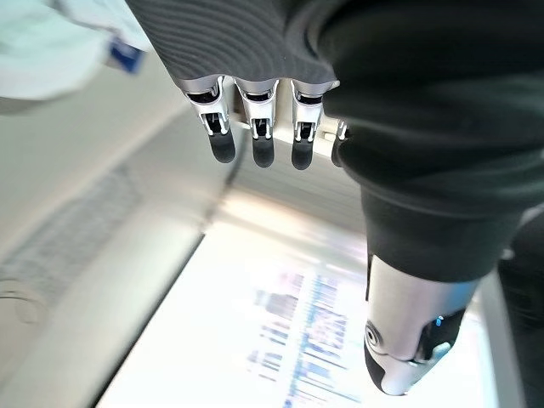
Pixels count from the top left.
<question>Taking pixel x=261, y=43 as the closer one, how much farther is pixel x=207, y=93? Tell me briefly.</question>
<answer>The range offset of pixel x=207, y=93 beyond pixel x=261, y=43 is 54 mm.</answer>
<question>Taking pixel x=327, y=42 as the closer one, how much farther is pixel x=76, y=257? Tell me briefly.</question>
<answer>The range offset of pixel x=76, y=257 beyond pixel x=327, y=42 is 1010 mm.</answer>
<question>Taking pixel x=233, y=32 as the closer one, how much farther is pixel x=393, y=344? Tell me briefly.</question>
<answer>The range offset of pixel x=393, y=344 beyond pixel x=233, y=32 is 36 mm.</answer>
